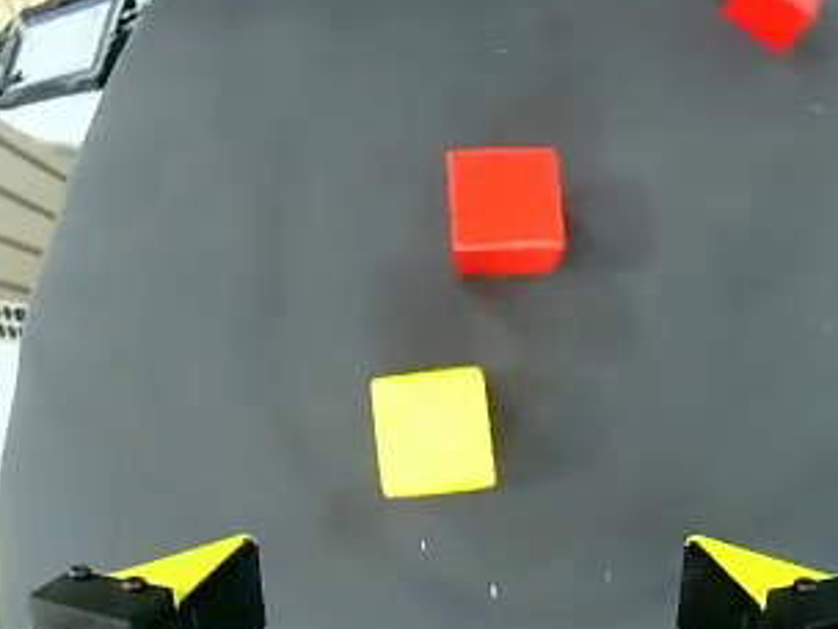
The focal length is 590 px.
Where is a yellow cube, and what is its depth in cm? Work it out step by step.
Position in the image: (434, 428)
Edge pixels: (426, 374), (439, 491)
Size in pixels = √((439 - 426)² + (491 - 374)²) = 118 px
Actual size ≈ 3.0 cm
Distance = focal length × actual size / size in pixels = 590 × 3.0 / 118 = 15.0 cm
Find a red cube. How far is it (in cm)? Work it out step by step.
Position in the image: (508, 216)
Edge pixels: (450, 212), (560, 212)
Size in pixels = 560 - 450 = 110 px
Actual size ≈ 3.0 cm
Distance = focal length × actual size / size in pixels = 590 × 3.0 / 110 = 16.1 cm
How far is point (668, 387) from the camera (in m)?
0.180
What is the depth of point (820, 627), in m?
0.062
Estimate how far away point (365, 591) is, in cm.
17.1
